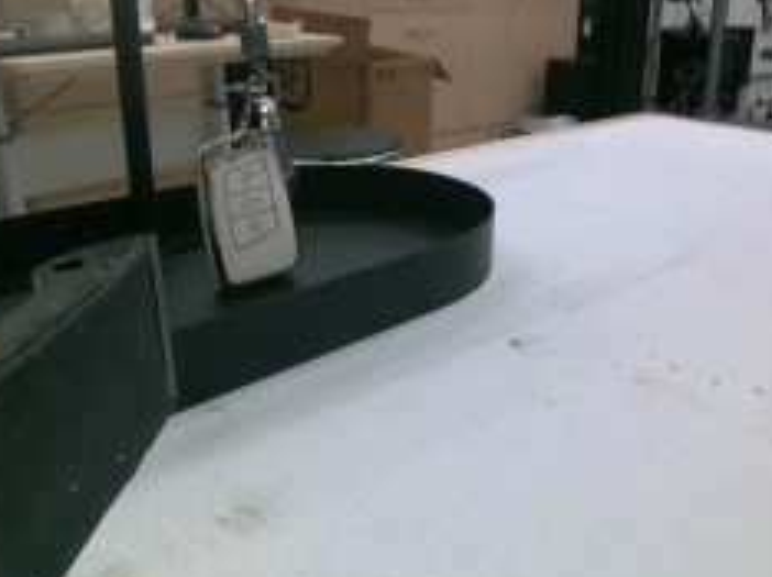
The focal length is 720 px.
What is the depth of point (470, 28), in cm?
335.6
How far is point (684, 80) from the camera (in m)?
3.814
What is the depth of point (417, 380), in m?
0.258
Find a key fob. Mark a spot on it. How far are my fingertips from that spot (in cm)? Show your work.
Where the fingertips would meet: at (500, 274), depth: about 11.4 cm
Key fob: at (245, 209), depth: about 31.0 cm
Forward = object depth - fingertip depth = 31.0 - 11.4 = 19.6 cm
Right of the fingertips: about -9.3 cm
Down from the fingertips: about -1.5 cm
Straight-line distance = sqrt(forward^2 + right^2 + down^2) = sqrt(19.6^2 + (-9.3)^2 + (-1.5)^2) = 21.7 cm
